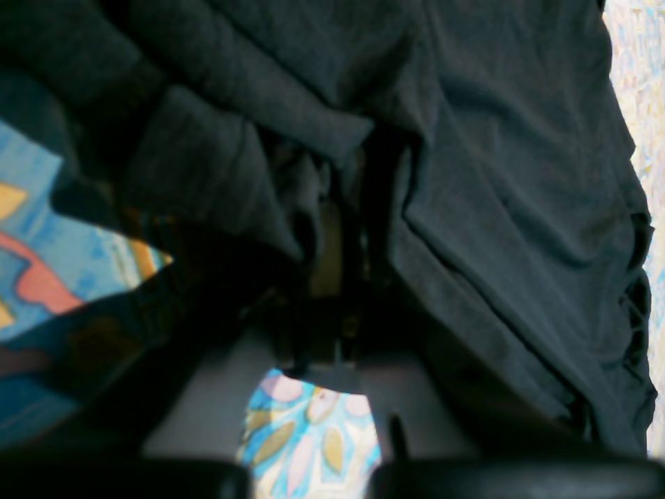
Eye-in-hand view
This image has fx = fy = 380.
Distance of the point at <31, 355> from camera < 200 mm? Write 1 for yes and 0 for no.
1

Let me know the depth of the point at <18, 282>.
That's 75 mm.

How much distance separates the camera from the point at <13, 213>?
Its depth is about 74 mm.

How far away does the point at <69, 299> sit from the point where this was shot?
It's roughly 80 mm from the lens.

